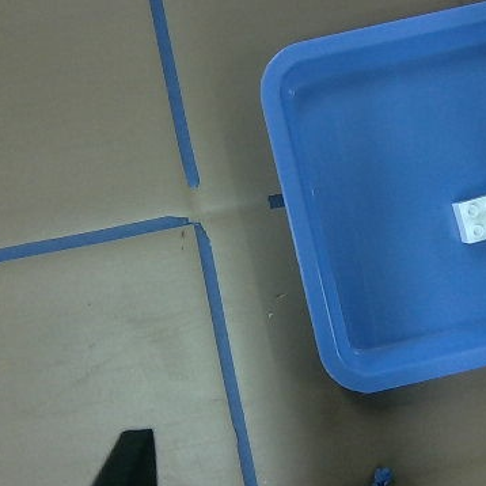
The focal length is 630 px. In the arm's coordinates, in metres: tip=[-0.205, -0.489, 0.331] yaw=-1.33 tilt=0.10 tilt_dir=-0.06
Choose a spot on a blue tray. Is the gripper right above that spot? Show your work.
Blue tray: at (412, 117)
Going straight down, the gripper lands at: (307, 282)
Error right in the image ≈ 0.085 m
Error up in the image ≈ 0.126 m
Image right, in the arm's axes = (cos(yaw), sin(yaw)) = (cos(-1.33), sin(-1.33)) = (0.238, -0.971)
Image up, in the arm's axes = (-sin(yaw), cos(yaw)) = (0.971, 0.238)
Move = error right × image right + error up × image up = 0.085 × (0.238, -0.971) + 0.126 × (0.971, 0.238) = (0.143, -0.053) m
New position = tip + move = (-0.205, -0.489) + (0.143, -0.053) = (-0.062, -0.542) m
Length of the move = √(0.143² + (-0.053)²) = 0.153 m
Lined up (within 0.02 m)? 0.153 ≥ 0.02, so no
